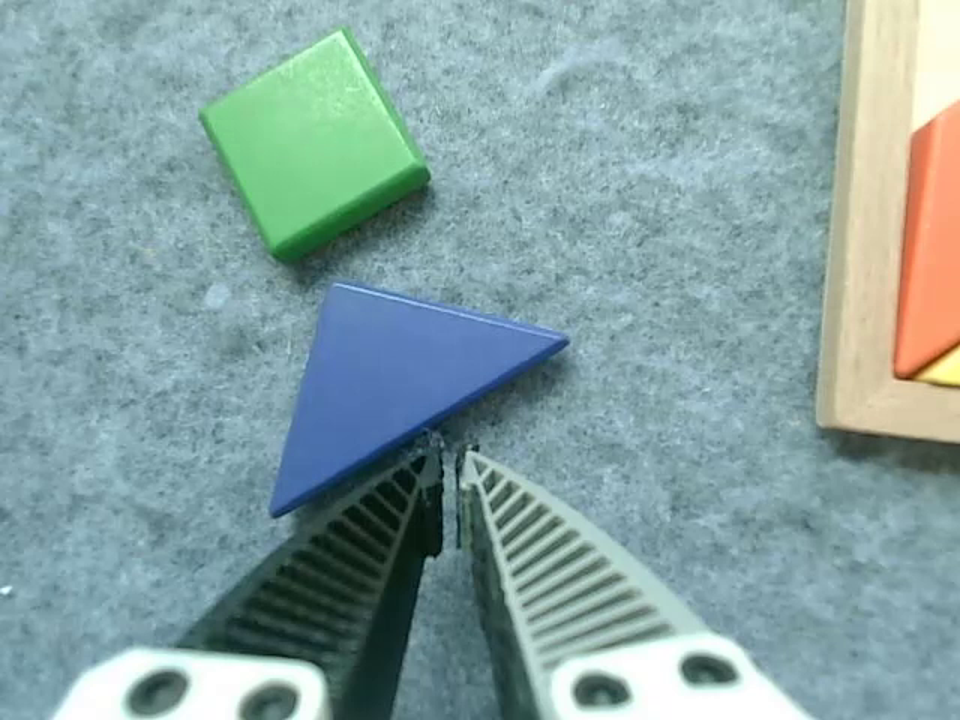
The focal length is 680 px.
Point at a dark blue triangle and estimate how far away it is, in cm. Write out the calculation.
Position in the image: (393, 384)
Endpoints: (336, 284), (422, 430)
Size in pixels = √((422 − 336)² + (430 − 284)²) = 169 px
Physical size ≈ 3.3 cm
Depth = focal length × physical size / size in pixels = 680 × 3.3 / 169 = 13.3 cm
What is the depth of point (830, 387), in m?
0.122
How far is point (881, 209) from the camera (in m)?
0.123
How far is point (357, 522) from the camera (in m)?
0.107
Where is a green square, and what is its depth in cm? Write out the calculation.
Position in the image: (311, 138)
Endpoints: (237, 191), (391, 103)
Size in pixels = √((391 − 237)² + (191 − 103)²) = 177 px
Physical size ≈ 3.5 cm
Depth = focal length × physical size / size in pixels = 680 × 3.5 / 177 = 13.4 cm
